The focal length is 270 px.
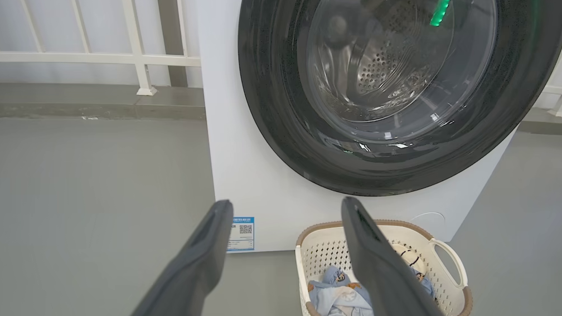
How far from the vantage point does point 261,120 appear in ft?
1.32

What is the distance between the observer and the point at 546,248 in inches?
26.28

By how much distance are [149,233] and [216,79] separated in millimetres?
449

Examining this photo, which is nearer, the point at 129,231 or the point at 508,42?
the point at 508,42

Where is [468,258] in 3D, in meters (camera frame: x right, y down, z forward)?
(0.452, 0.245, 0.632)

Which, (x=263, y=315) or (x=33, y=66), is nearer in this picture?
(x=263, y=315)

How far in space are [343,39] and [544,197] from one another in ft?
3.18

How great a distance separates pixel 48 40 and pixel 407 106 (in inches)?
52.58

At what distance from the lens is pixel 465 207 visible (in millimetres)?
589

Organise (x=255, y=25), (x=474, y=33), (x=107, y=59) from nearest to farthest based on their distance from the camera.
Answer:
(x=255, y=25) < (x=474, y=33) < (x=107, y=59)

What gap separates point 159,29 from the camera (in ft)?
3.63

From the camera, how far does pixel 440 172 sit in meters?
0.47

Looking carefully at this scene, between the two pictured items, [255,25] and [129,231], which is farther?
[129,231]

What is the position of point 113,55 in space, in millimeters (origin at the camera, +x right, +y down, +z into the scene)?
(-671, -411, 1121)

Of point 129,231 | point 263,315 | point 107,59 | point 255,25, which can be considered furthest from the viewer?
point 107,59

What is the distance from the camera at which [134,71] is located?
1.25 metres

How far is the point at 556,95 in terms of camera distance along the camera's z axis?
1.29 m

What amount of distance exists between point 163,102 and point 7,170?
540 millimetres

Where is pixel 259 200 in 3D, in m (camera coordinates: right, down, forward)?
(-0.039, 0.082, 0.519)

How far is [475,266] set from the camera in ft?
2.01

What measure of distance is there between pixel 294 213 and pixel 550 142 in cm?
145.6

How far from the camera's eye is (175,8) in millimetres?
1061

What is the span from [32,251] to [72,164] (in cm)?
36.1
